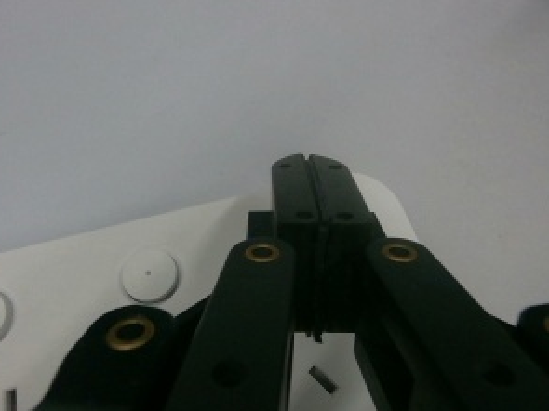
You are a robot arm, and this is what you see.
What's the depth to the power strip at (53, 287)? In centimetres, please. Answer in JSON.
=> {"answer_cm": 10.3}
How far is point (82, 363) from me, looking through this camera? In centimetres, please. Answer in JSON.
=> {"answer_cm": 5.5}
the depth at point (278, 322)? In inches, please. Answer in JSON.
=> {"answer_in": 2.3}
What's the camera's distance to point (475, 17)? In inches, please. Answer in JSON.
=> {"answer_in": 7.7}
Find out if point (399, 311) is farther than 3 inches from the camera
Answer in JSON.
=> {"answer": false}
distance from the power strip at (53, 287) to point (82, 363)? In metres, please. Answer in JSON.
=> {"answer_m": 0.057}
